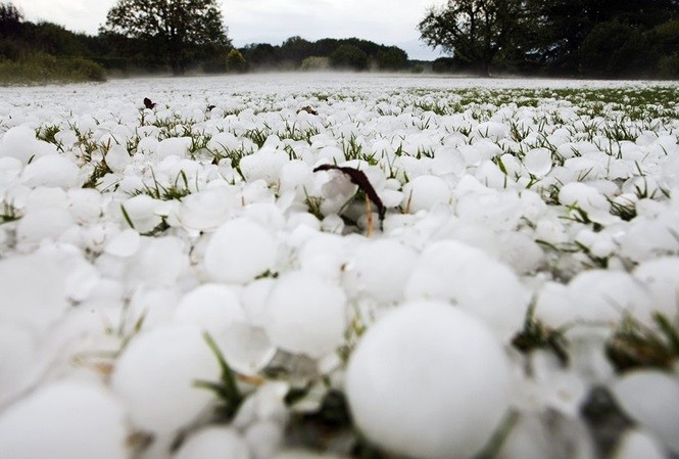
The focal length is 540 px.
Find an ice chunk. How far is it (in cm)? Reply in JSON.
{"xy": [470, 284], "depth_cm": 13.0}
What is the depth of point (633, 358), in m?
0.117
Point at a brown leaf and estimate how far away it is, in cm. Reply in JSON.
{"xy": [358, 181], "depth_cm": 21.2}
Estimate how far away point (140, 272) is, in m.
0.170
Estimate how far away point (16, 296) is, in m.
0.132
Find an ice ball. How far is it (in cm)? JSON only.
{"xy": [305, 314], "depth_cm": 12.7}
